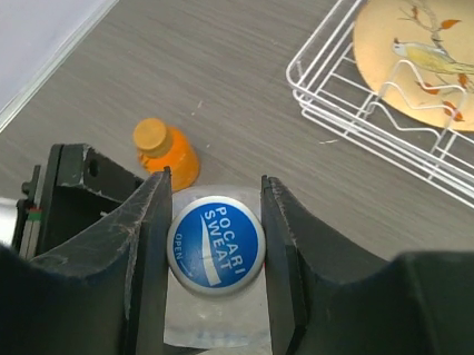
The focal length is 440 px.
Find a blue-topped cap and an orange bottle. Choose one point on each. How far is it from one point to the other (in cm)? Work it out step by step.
Blue-topped cap: at (217, 238), depth ≈ 12.0 cm
Orange bottle: at (163, 146), depth ≈ 47.6 cm
Gap in the image plane ≈ 7.0 cm
Depth gap = 47.6 − 12.0 = 35.6 cm
Straight-line distance = √(gap in the image plane² + depth gap²) = √(7.0² + 35.6²) = 36.3 cm
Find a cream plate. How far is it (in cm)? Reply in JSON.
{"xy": [460, 38], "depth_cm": 43.9}
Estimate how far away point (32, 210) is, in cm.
18.3
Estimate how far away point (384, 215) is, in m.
0.51
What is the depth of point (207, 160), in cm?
58.0
